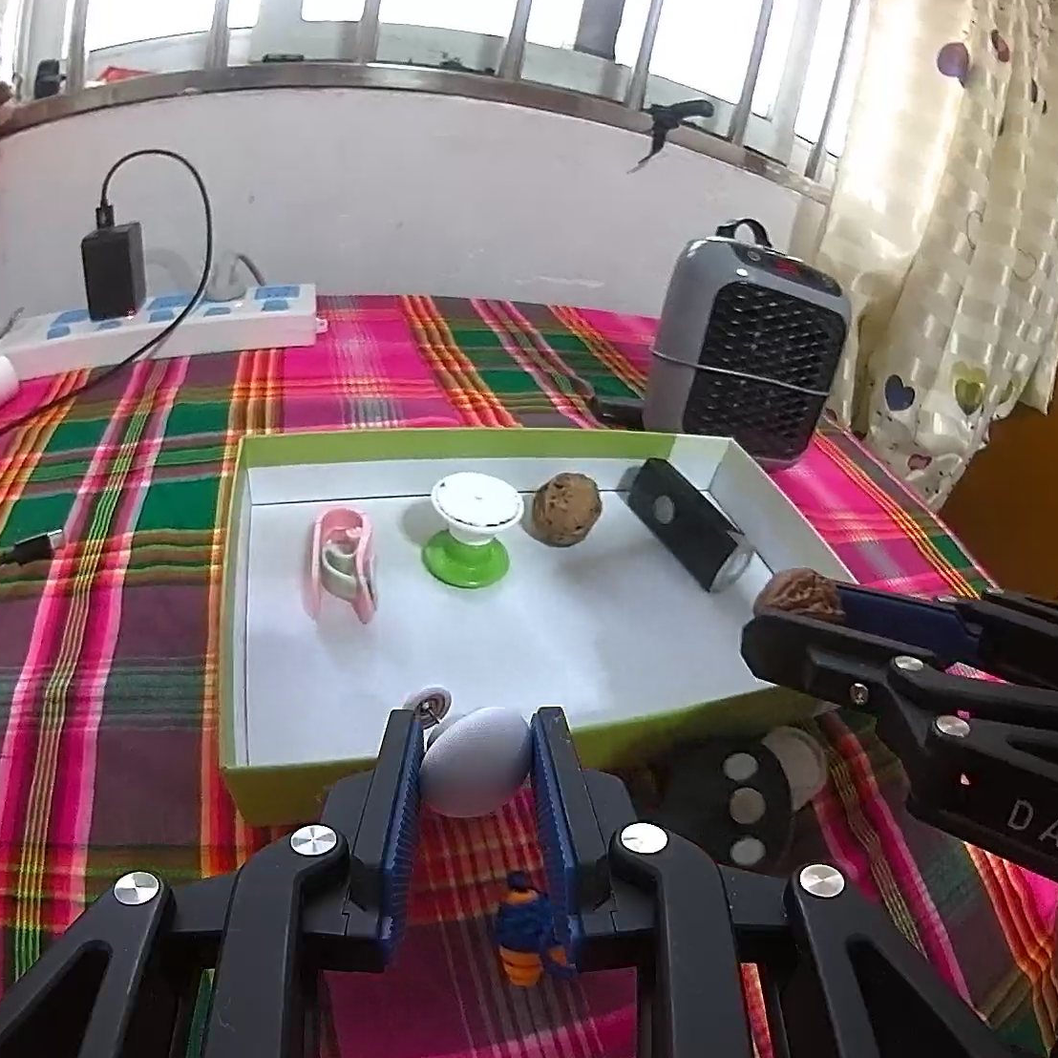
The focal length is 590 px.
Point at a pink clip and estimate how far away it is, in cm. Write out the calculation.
Location: (344, 537)
Endpoints: (309, 561), (373, 567)
Size in pixels = √((373 − 309)² + (567 − 561)²) = 64 px
Real size ≈ 2.3 cm
Distance from the camera = focal length × real size / size in pixels = 590 × 2.3 / 64 = 21.2 cm
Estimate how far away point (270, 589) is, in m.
0.209
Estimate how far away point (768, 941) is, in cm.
6.0
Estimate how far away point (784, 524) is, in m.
0.251
